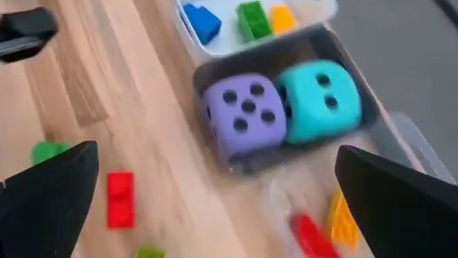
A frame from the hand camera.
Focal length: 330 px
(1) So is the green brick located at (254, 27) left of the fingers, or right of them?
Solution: right
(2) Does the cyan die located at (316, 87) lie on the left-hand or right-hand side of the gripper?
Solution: right
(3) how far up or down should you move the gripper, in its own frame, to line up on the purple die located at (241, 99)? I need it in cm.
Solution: 7.0 down
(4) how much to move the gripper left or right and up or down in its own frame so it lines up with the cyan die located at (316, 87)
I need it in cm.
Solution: 13.6 to the right, then 6.2 down
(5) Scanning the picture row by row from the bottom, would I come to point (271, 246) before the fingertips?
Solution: yes
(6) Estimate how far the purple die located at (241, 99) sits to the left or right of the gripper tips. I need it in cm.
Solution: 4.6 to the right
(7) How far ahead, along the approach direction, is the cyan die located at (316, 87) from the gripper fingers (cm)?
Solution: 26.1
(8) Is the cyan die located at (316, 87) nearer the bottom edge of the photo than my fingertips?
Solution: no
